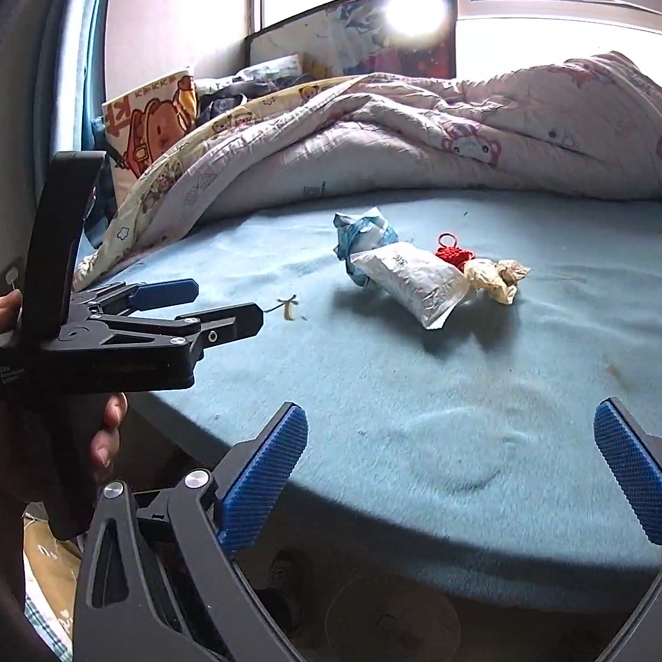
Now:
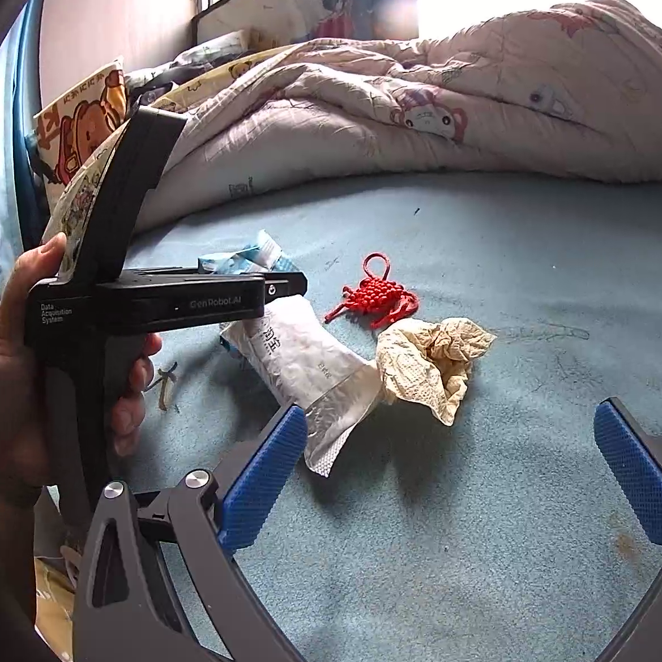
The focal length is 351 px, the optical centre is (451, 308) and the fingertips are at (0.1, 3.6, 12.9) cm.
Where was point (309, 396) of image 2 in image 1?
[430, 286]
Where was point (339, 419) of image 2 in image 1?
[446, 301]
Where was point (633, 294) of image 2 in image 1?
[621, 263]
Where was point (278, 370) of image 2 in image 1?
[407, 275]
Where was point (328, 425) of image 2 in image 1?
[441, 302]
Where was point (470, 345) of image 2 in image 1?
[516, 272]
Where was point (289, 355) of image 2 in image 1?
[415, 267]
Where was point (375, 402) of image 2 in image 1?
[466, 295]
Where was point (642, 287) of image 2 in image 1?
[625, 261]
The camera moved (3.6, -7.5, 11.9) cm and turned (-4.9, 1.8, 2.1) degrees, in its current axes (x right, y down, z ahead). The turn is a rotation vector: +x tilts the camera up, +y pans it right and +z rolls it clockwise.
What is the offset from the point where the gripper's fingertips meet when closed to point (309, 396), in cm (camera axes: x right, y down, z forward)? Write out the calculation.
Same point in image 1: (430, 286)
Lens distortion: large, but it has little effect on this depth
Corrected for the turn = (430, 286) rotated by (4.9, -1.8, -2.1) degrees = (417, 257)
Shift in y = 257 - 396 = -139 px
Pixels from centre = 257 - 308 = -51 px
Depth = (focal length * move down - pixels from centre * move ahead) / shift = (351 * (-7.5) - (-51) * 11.9) / (-139) = (-2632.5 - (-606.9)) / (-139) = -2025.6 / (-139) = 14.6 cm
Right of the camera: about -6.4 cm
Down from the camera: about 3.9 cm
Offset = (right, down, depth) - fingertips = (-6.4, 3.9, 14.6) - (0.1, 3.6, 12.9) = (-6.5, 0.3, 1.7) cm
Would closing now pinch that exact spot? no
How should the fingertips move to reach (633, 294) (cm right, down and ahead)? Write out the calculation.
Same point in image 1: (621, 263)
Lens distortion: too large to triangulate
Depth: about 22.7 cm
Right of the camera: about 13.1 cm
Down from the camera: about -1.0 cm
Offset = (right, down, depth) - fingertips = (13.1, -1.0, 22.7) - (0.1, 3.6, 12.9) = (13.0, -4.6, 9.8) cm
Would closing now pinch that exact spot? no
